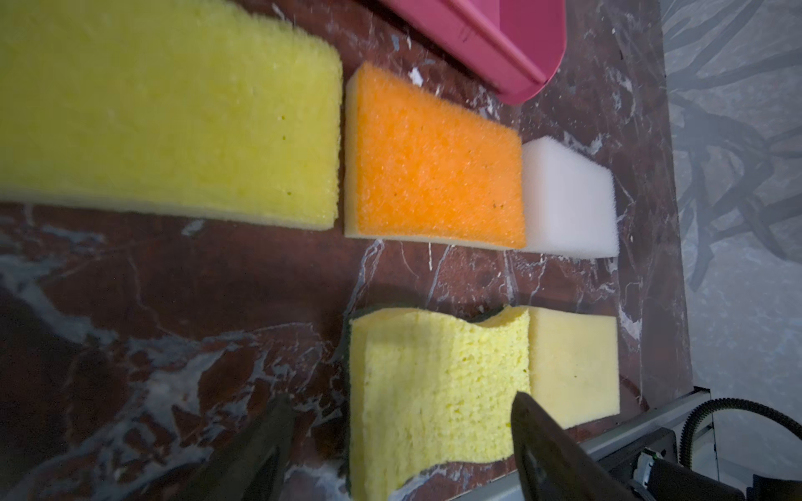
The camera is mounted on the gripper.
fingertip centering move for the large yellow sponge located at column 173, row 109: 2.7in to the left, then 3.4in up
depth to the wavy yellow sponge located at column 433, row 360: 4.9in
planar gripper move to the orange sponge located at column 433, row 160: 0.7in to the right, then 2.4in up
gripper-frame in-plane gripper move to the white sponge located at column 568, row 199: 4.7in to the right, then 1.1in up
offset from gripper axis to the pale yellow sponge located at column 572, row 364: 4.7in to the right, then 2.5in down
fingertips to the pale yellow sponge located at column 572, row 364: 6.1in
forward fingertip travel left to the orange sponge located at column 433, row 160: 3.1in
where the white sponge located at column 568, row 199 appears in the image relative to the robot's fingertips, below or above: above
